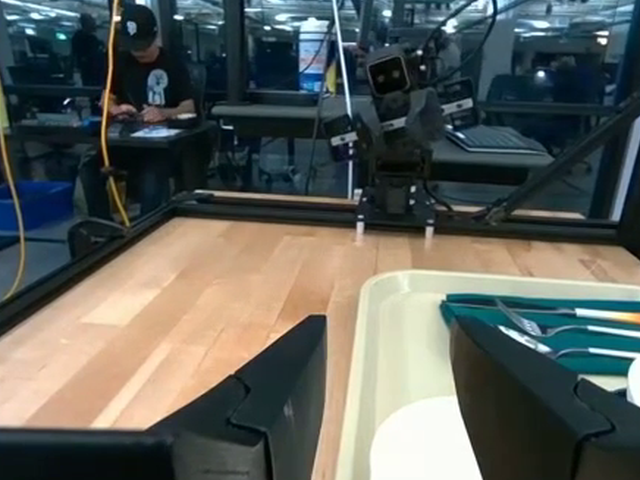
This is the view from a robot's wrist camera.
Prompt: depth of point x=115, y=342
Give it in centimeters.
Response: Maybe 44 centimeters.

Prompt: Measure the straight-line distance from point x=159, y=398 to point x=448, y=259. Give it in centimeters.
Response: Somewhere around 43 centimeters.

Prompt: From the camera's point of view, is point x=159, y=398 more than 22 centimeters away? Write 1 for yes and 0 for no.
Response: 1

